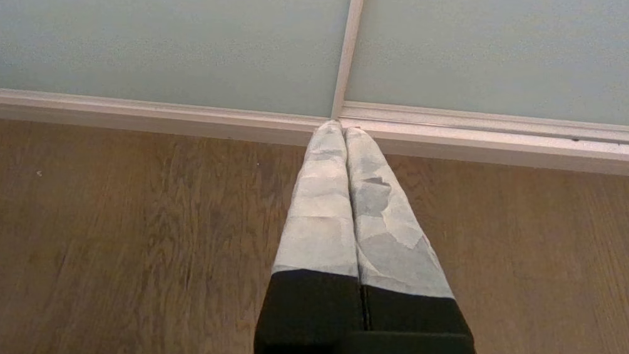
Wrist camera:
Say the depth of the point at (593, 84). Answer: Around 0.643 meters.
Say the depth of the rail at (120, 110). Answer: Around 0.722 meters.
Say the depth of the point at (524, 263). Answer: Around 0.718 meters.
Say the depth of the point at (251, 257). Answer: Around 0.677 meters.
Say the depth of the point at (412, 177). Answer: Around 0.766 meters.
